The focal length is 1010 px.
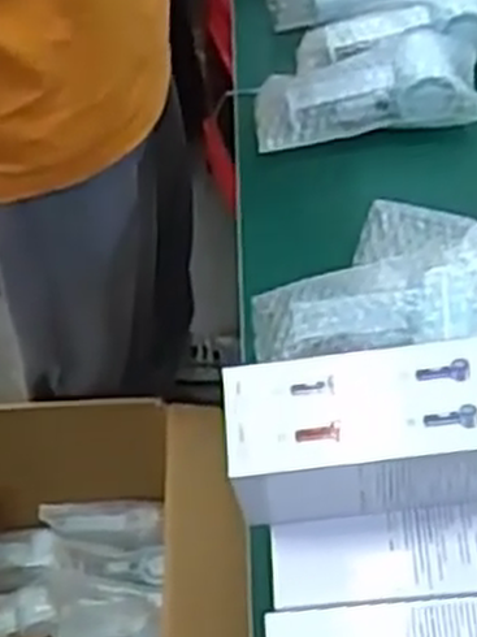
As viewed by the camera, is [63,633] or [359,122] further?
[63,633]

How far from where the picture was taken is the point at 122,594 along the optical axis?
1465 millimetres

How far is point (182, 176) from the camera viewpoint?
1.613 metres

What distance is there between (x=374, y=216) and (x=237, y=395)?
34.2cm

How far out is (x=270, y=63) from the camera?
1089 mm

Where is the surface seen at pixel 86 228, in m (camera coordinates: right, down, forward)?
(-0.169, -0.097, 1.184)

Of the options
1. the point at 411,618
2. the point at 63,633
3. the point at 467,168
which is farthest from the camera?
the point at 63,633

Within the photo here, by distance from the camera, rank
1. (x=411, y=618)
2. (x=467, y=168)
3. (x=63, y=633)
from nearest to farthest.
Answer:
(x=411, y=618)
(x=467, y=168)
(x=63, y=633)

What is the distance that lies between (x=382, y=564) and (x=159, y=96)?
1.914ft

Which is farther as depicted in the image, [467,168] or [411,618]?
[467,168]

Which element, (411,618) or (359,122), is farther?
(359,122)

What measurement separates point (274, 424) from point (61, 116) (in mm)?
474

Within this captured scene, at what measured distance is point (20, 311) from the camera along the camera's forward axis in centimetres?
126.6

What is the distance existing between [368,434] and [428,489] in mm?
59

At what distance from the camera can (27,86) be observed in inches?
35.23

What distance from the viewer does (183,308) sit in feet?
5.373

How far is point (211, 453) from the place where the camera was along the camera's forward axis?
122.8 cm

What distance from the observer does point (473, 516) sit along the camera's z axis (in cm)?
59.3

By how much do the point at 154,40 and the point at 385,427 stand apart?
56.4 centimetres

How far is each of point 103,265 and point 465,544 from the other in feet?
2.387

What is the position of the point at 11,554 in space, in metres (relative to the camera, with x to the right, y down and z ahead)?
(-0.349, 0.365, 1.550)

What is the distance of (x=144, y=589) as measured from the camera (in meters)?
1.493

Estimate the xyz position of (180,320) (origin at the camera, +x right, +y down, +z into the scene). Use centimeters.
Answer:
(-9.2, 0.7, 165.0)
